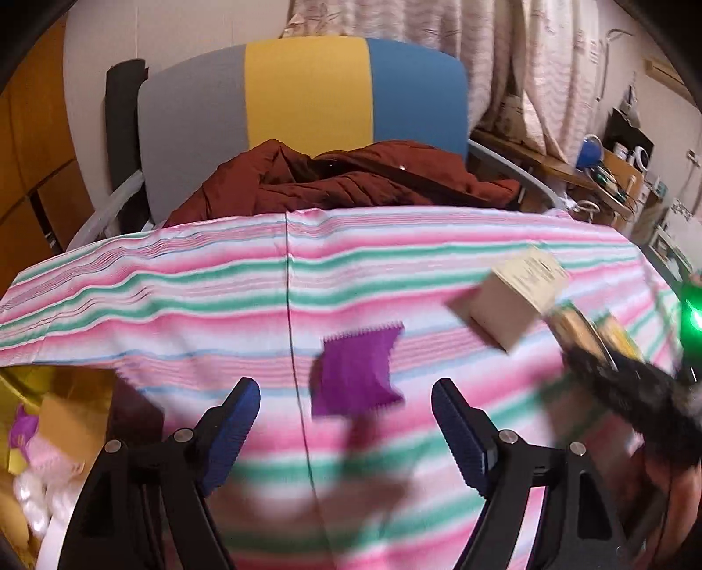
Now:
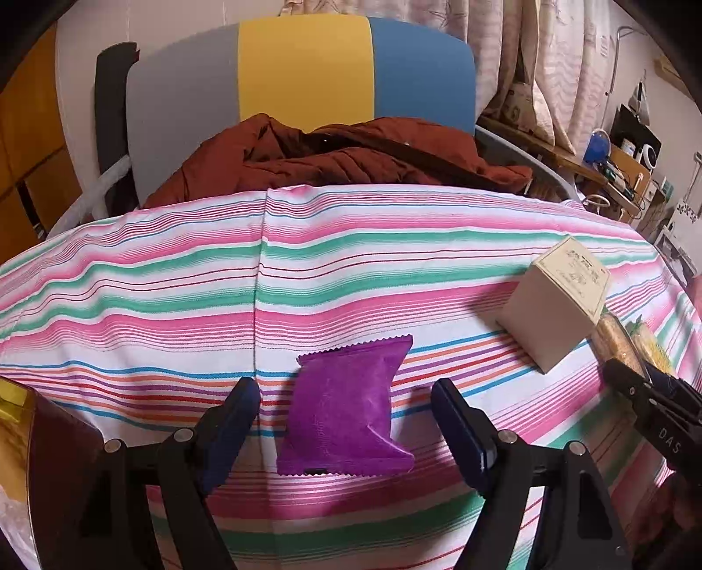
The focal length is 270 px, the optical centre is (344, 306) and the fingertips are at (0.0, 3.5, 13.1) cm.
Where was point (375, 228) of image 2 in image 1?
[376, 246]
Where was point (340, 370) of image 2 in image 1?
[353, 351]
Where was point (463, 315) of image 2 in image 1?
[443, 311]
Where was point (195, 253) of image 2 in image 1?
[233, 266]
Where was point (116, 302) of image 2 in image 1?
[167, 305]
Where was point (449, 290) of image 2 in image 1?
[433, 293]
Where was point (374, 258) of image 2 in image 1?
[375, 269]
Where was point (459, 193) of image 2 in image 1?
[446, 212]
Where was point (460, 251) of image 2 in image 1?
[445, 261]
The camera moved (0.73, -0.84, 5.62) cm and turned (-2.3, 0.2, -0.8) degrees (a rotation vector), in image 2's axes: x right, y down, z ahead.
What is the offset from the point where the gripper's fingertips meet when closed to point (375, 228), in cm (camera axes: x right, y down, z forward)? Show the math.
Match in image 1: (376, 246)
Lens distortion: small
Corrected for the turn = (376, 246) rotated by (2.3, -0.2, 0.8) degrees = (376, 235)
Parallax in y = 235 − 228 = 7 px, too small to triangulate
Depth by eye ≈ 20.6 cm
Right of the camera ≈ 2.4 cm
Down from the camera ≈ -6.2 cm
Offset = (right, down, depth) − fingertips = (2.4, -6.2, 20.6) − (0.0, 3.5, 13.1) = (2.4, -9.7, 7.5) cm
Would closing now pinch that exact spot? no
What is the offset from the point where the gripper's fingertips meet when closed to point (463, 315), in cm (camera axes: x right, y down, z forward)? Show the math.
Match in image 1: (443, 311)
Lens distortion: too large to triangulate
Depth by eye ≈ 15.3 cm
Right of the camera ≈ 7.2 cm
Down from the camera ≈ 0.5 cm
Offset = (right, down, depth) − fingertips = (7.2, 0.5, 15.3) − (0.0, 3.5, 13.1) = (7.2, -3.0, 2.2) cm
Would closing now pinch that exact spot? no
